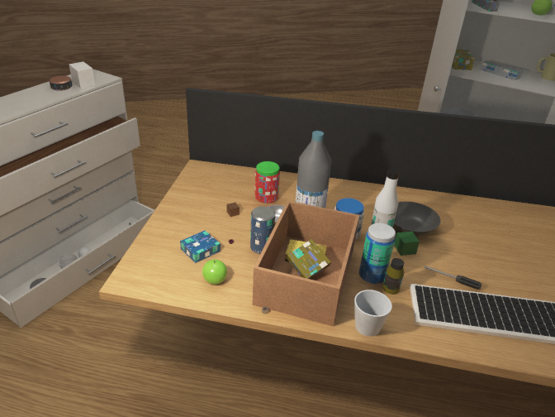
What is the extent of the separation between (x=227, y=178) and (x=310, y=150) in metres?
0.465

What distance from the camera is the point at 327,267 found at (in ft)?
4.293

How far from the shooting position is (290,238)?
140.3 cm

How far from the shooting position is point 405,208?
1.525m

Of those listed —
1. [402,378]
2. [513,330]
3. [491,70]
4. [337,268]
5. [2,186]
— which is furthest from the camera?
[491,70]

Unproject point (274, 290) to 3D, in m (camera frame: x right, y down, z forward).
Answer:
(-0.007, 0.193, 1.135)

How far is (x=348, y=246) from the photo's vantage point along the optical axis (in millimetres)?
1202

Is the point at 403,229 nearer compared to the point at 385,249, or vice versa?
the point at 385,249

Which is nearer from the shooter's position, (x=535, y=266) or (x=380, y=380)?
(x=535, y=266)

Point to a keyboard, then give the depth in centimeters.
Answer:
(509, 317), 118.1 centimeters

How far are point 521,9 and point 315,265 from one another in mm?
1942

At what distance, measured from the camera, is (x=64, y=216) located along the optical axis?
78.93 inches

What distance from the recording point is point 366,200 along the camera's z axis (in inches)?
62.81

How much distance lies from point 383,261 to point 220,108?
0.797 metres

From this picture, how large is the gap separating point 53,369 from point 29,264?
531 mm

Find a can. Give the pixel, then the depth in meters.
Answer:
[261, 227], 1.287 meters

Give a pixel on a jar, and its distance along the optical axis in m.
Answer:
(377, 252), 1.208 m

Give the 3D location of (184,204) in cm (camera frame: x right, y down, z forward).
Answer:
(-29.6, -1.2, 152.2)

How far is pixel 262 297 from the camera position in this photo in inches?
45.63

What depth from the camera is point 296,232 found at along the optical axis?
1.395 m

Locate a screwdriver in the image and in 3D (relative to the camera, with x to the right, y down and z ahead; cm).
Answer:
[461,279], at (47.2, 18.2, 128.1)
